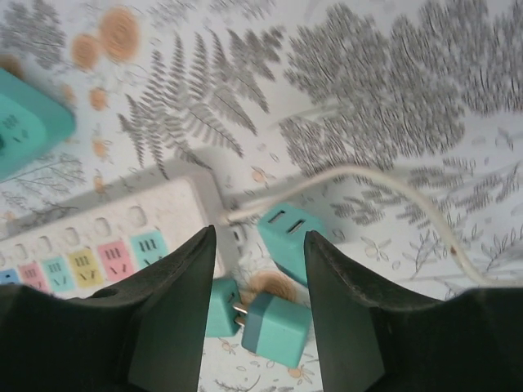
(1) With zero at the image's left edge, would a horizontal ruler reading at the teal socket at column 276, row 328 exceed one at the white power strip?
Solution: Yes.
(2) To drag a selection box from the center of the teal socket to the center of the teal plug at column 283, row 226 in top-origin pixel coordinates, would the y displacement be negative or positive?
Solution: Negative.
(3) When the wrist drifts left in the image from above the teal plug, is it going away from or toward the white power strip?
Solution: Toward.
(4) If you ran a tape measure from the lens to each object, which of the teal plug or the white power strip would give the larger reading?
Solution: The white power strip.
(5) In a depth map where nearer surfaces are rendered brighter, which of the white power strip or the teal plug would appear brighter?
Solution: The teal plug.
